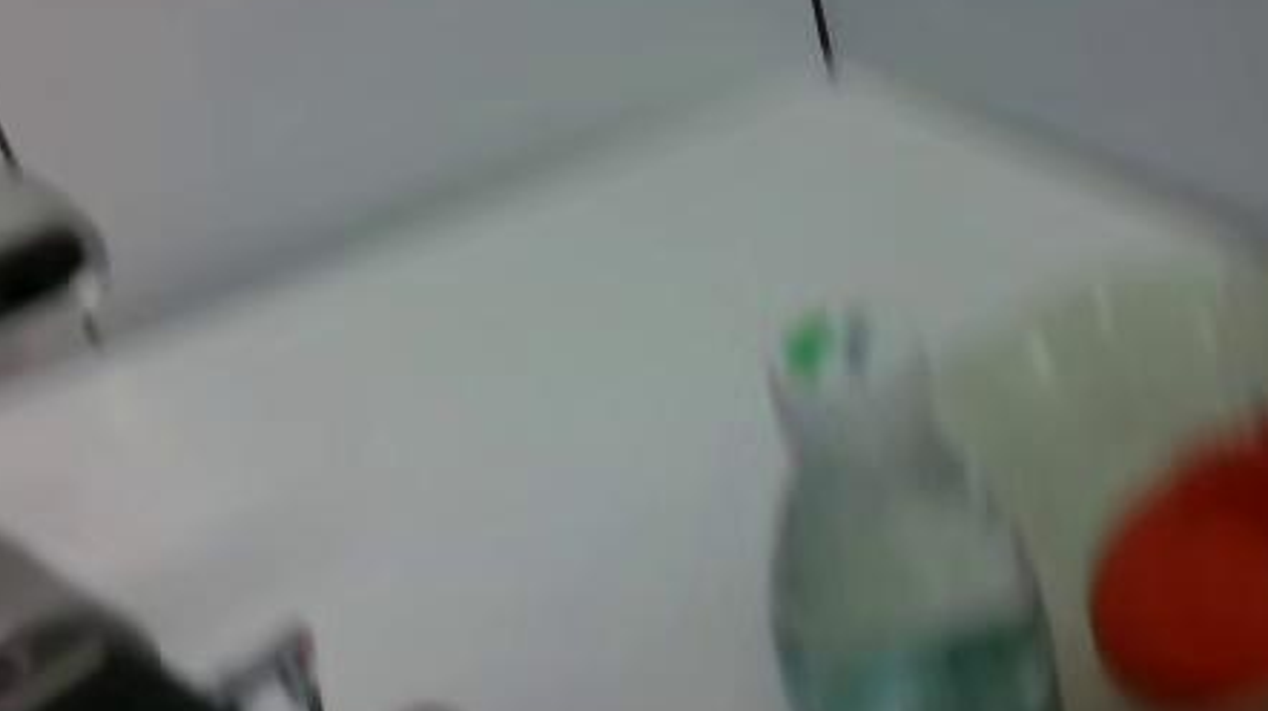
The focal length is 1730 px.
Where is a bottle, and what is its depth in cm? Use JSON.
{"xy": [913, 700], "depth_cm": 36.1}
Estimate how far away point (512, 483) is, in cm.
64.7
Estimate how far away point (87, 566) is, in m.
0.661
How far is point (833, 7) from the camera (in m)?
0.915
